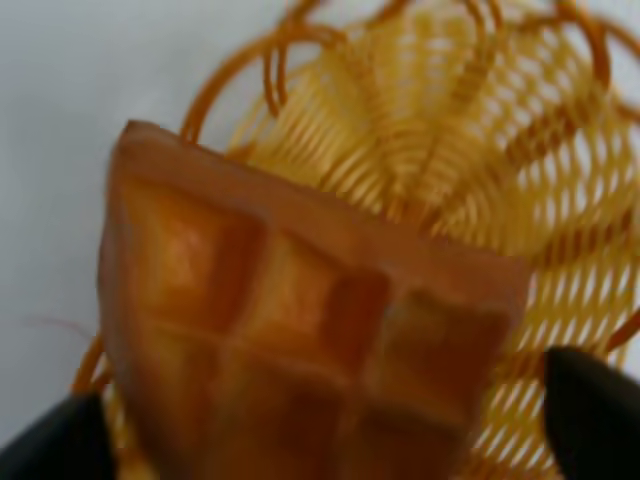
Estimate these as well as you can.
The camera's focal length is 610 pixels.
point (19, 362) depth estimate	17.2 centimeters
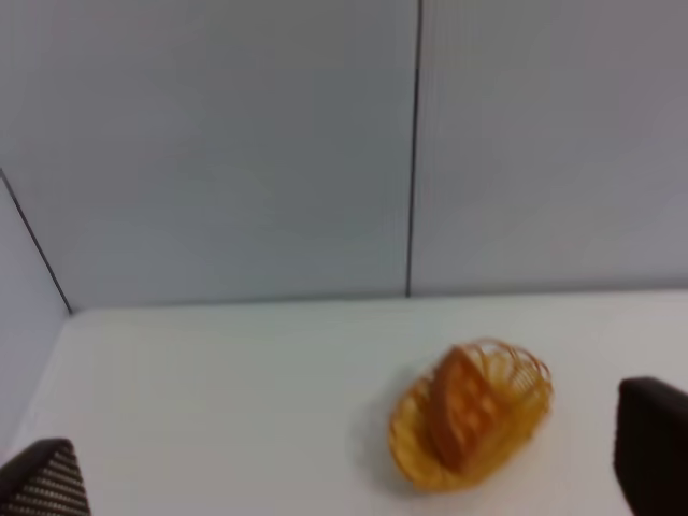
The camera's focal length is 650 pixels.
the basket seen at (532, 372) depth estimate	64.3 centimeters
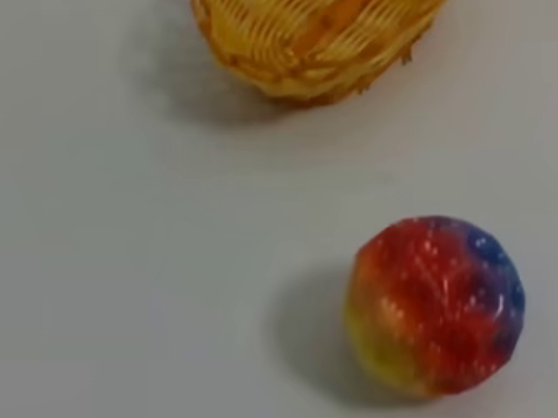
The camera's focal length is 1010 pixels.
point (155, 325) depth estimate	41.8 centimeters
